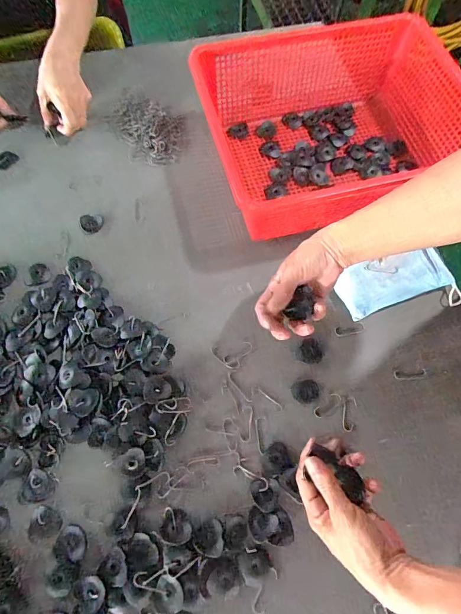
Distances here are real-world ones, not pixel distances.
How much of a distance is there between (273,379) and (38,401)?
0.979 feet

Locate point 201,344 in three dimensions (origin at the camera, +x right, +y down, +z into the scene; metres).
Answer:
(-0.040, 0.051, 0.492)

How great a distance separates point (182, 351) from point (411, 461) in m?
0.321

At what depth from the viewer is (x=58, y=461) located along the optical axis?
17.03 inches

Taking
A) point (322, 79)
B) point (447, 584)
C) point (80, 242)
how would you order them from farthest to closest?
point (322, 79) > point (80, 242) > point (447, 584)

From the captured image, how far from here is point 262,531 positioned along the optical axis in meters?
0.406

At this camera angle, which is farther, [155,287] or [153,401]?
[155,287]

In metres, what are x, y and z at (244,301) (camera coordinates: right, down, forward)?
(0.021, -0.007, 0.520)

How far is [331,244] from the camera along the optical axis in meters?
0.403

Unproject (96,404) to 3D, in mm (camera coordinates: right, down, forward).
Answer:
(-167, 121, 447)

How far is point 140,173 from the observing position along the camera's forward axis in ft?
1.972

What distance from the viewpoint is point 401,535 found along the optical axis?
0.420 m

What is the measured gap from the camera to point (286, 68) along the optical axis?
604mm

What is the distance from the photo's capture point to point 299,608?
385mm

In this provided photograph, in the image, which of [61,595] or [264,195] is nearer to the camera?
[61,595]

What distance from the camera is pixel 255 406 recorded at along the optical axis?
46.5cm

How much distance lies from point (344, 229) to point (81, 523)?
447 mm

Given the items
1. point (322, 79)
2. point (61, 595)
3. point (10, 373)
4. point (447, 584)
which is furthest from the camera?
point (322, 79)

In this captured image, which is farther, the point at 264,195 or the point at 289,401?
the point at 264,195

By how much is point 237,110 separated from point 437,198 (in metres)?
0.432

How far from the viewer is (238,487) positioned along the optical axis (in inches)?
16.76

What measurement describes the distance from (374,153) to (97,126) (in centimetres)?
48.3

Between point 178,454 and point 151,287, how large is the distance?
228mm
